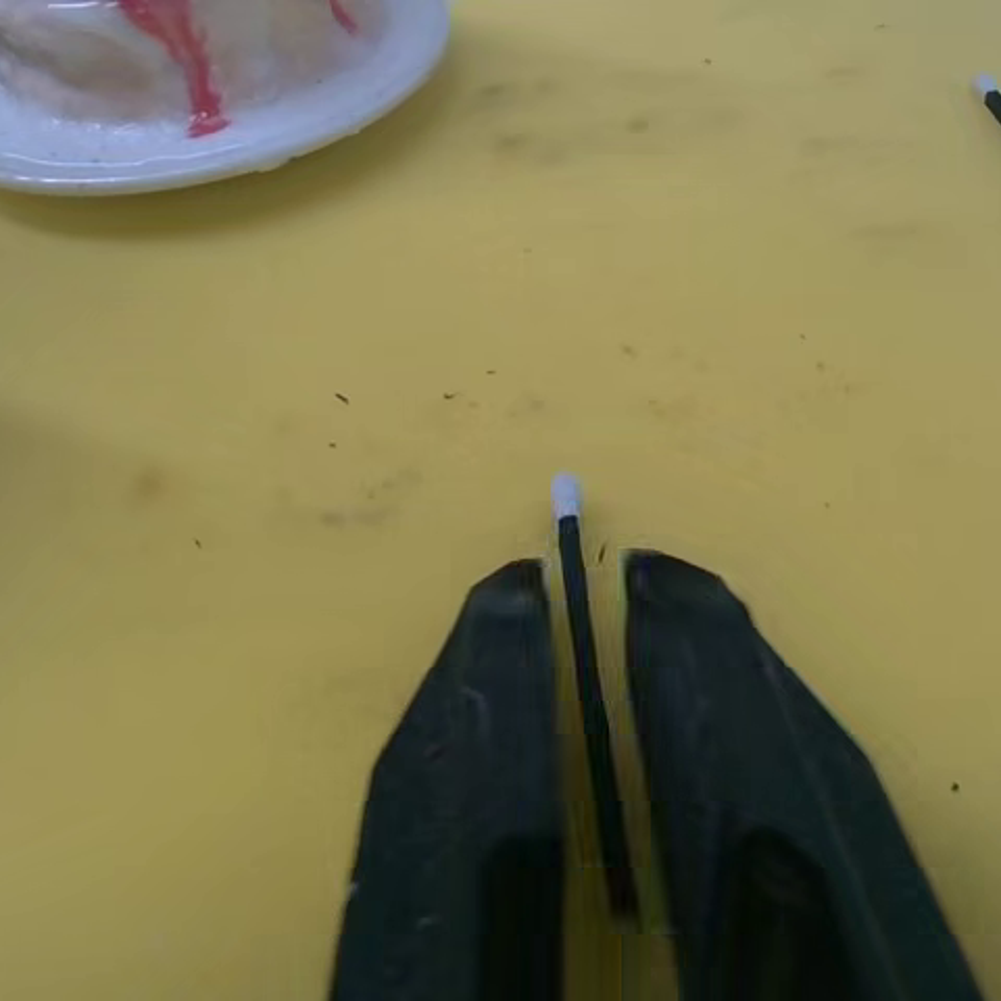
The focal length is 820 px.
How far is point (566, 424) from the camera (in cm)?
12.7
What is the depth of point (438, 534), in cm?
11.5
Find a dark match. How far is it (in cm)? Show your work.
Location: (572, 547)
Edge pixels: (560, 476), (624, 920)
Apparent span = √((624 - 560)² + (920 - 476)²) = 449 px
Real span ≈ 5.8 cm
Distance from the camera = focal length × real span / apparent span = 820 × 5.8 / 449 = 10.6 cm
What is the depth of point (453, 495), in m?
0.119
